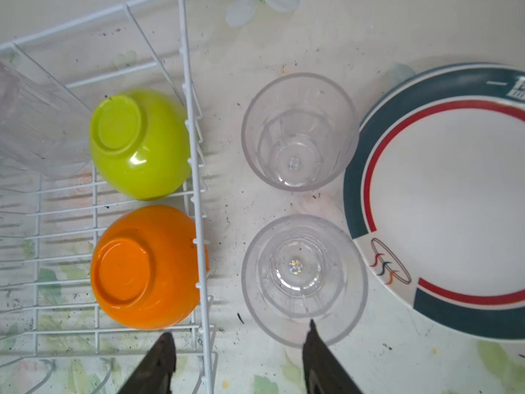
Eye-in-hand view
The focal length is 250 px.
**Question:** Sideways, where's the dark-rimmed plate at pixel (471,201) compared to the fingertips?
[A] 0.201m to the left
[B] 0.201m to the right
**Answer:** [B]

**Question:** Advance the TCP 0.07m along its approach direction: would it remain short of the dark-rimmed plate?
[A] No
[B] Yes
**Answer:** [B]

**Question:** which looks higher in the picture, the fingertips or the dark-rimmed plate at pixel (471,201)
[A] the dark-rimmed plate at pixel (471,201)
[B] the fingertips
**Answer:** [A]

